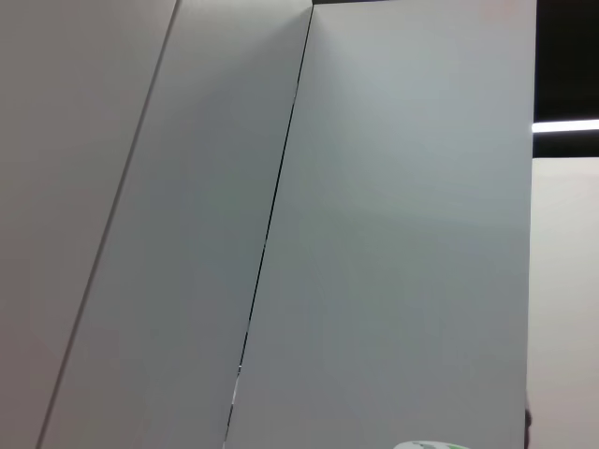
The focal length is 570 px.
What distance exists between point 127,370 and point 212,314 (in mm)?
192

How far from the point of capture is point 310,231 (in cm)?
90.7

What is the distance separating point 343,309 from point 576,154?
10.538 ft

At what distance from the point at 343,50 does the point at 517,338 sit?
0.58m

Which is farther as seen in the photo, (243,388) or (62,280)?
(243,388)

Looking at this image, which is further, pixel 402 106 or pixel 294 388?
pixel 402 106

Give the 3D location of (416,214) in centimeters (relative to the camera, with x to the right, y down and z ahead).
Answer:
(18.6, -1.8, 86.3)

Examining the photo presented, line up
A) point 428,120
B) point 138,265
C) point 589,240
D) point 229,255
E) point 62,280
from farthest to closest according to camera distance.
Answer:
1. point 589,240
2. point 428,120
3. point 229,255
4. point 138,265
5. point 62,280

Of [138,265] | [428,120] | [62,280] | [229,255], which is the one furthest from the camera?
[428,120]

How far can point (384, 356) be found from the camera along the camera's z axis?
79.0cm

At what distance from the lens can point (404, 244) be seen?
0.85 metres

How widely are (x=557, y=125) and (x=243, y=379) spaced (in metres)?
3.35

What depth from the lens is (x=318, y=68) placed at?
1038 millimetres

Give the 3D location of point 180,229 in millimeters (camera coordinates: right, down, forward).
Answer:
(-130, 3, 657)

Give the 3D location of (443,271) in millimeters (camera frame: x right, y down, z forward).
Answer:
(213, 64, 813)

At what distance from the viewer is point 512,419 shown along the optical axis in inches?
28.06

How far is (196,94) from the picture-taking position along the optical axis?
0.67 metres

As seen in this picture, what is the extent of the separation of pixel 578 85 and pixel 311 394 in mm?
3073

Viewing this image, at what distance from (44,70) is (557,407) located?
91.11 inches

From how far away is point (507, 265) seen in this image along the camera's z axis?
0.79m

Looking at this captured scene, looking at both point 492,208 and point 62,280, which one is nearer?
point 62,280

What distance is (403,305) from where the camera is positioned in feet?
2.66

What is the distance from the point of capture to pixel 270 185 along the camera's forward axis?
93.1 centimetres
